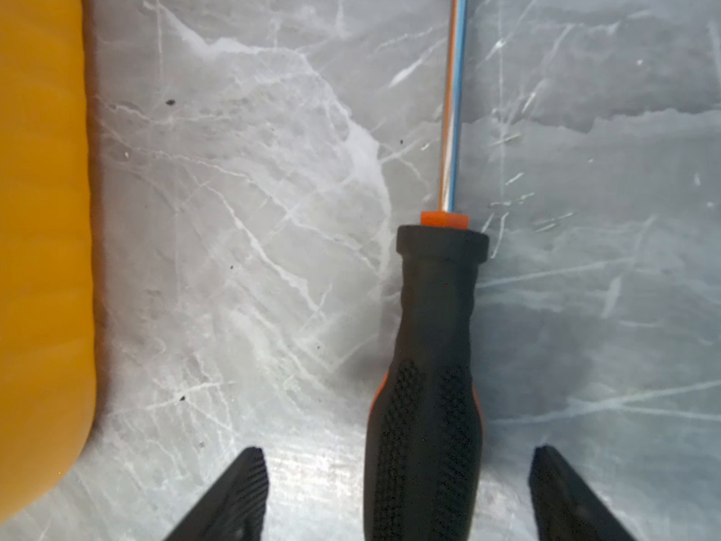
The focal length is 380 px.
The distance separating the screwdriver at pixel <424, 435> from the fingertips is 1 cm.
